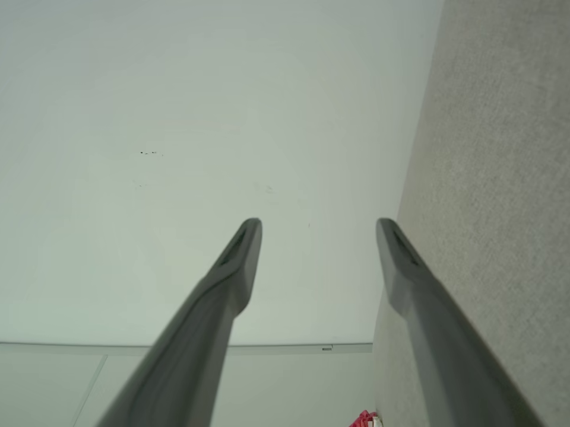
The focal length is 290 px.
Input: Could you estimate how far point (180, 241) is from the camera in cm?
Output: Roughly 82 cm
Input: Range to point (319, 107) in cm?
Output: Roughly 55 cm
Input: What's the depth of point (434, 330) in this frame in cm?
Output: Roughly 6 cm
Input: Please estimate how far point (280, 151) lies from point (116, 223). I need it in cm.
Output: Roughly 50 cm
